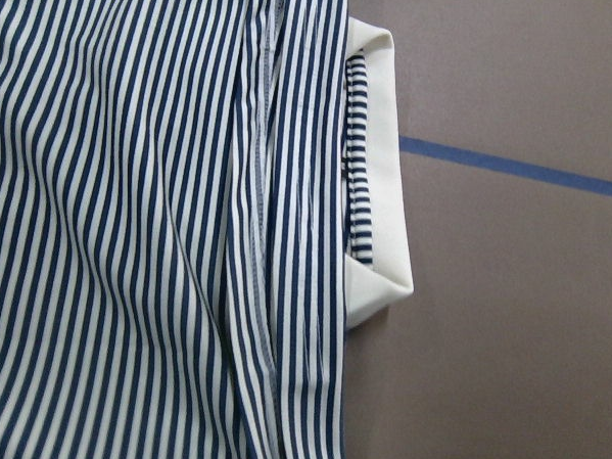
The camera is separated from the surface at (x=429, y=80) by 29.6 cm.
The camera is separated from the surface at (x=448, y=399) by 23.7 cm.
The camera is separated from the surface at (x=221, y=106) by 25.0 cm.
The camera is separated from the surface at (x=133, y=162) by 23.1 cm.
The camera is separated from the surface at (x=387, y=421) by 22.9 cm.
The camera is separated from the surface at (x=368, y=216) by 24.4 cm.
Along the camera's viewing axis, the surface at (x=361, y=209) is 24.6 cm out.
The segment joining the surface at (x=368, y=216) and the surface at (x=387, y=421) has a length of 10.1 cm.
